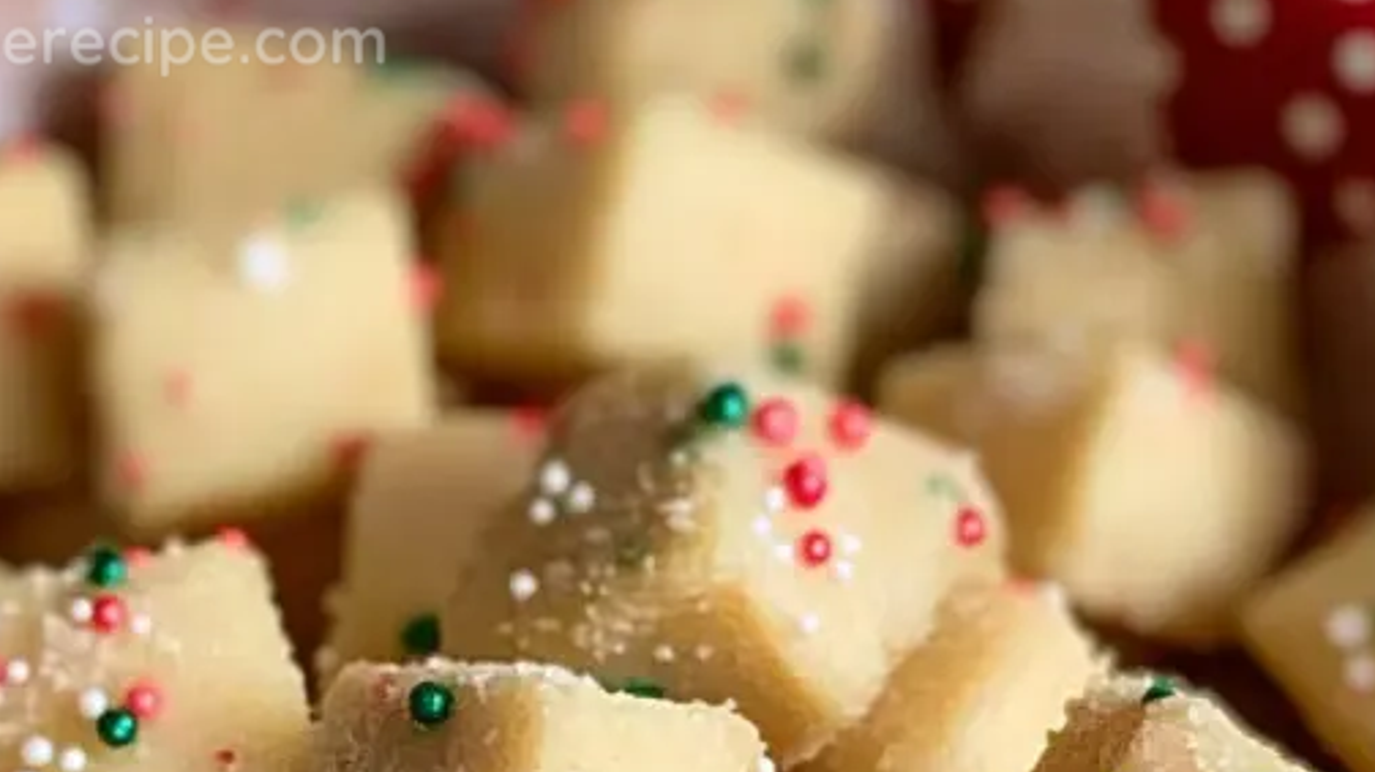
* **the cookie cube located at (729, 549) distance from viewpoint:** 14 centimeters
